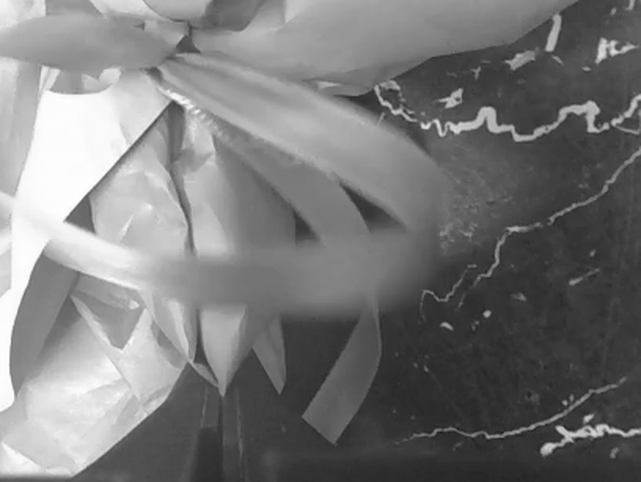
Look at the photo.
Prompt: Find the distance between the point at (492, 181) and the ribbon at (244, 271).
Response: approximately 0.060 m

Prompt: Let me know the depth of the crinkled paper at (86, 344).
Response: approximately 0.136 m

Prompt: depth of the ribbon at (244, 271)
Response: approximately 0.114 m

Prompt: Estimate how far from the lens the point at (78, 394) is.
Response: approximately 0.138 m

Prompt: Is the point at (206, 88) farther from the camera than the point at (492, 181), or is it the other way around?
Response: the point at (492, 181)

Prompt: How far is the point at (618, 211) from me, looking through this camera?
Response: approximately 0.138 m

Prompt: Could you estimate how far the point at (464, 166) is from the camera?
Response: approximately 0.148 m

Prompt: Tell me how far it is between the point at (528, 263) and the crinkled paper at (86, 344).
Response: approximately 0.093 m

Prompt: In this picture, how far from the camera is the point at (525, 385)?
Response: approximately 0.150 m

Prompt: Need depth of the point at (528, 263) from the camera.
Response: approximately 0.146 m

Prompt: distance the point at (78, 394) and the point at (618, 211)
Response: approximately 0.114 m

